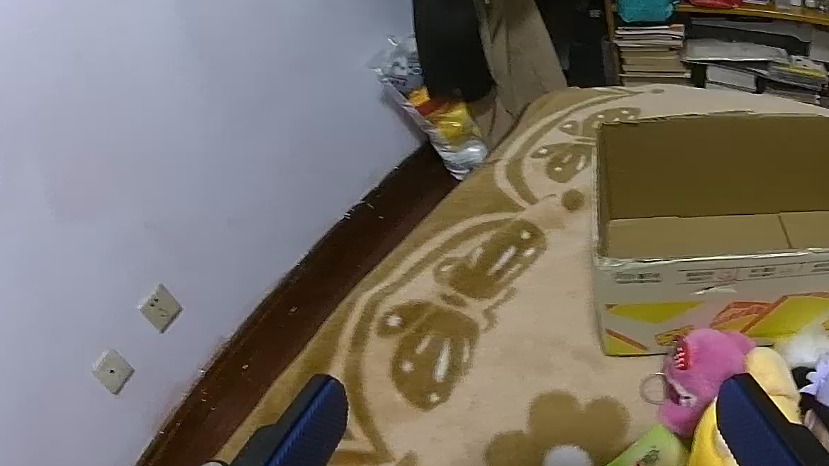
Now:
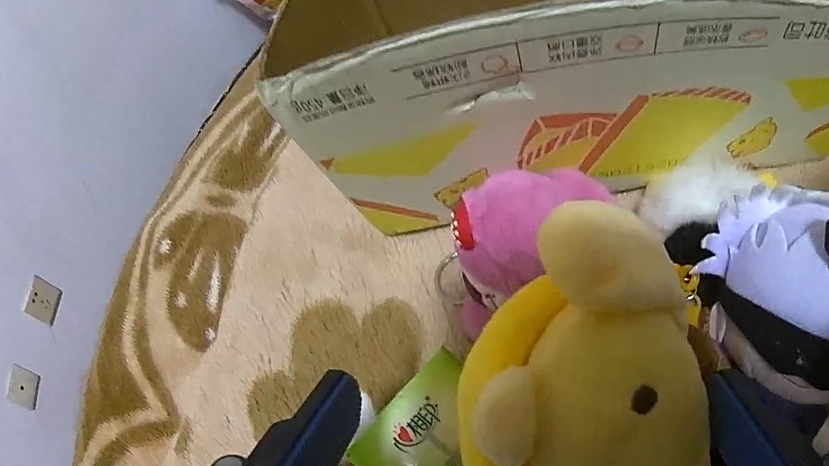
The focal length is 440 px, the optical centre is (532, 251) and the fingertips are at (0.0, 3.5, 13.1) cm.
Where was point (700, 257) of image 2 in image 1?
[803, 384]
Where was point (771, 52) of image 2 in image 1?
out of view
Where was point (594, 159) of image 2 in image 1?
[750, 327]
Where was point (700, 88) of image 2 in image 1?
[814, 292]
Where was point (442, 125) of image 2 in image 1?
[684, 299]
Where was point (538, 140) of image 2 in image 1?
[726, 313]
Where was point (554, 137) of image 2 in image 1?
[735, 313]
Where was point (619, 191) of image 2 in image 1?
[757, 346]
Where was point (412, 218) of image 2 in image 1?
[633, 347]
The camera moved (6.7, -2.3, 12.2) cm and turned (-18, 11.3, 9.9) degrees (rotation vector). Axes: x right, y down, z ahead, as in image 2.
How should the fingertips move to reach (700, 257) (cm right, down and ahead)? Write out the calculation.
Match in image 1: (803, 384)
Lens distortion: too large to triangulate
Depth by eye ≈ 15.5 cm
Right of the camera ≈ 6.2 cm
Down from the camera ≈ 0.2 cm
From the fingertips = (right, down, depth) - fingertips = (6.2, 0.2, 15.5) - (0.0, 3.5, 13.1) = (6.2, -3.3, 2.4) cm
Would the fingertips close on that exact spot? no
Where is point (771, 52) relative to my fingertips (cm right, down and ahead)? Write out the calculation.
Match in image 1: out of view, so can't triangulate
Depth by eye ≈ 12.3 cm
Right of the camera ≈ 8.2 cm
Down from the camera ≈ -6.8 cm
From the fingertips = (right, down, depth) - fingertips = (8.2, -6.8, 12.3) - (0.0, 3.5, 13.1) = (8.2, -10.3, -0.8) cm
Would the fingertips close on that exact spot? no
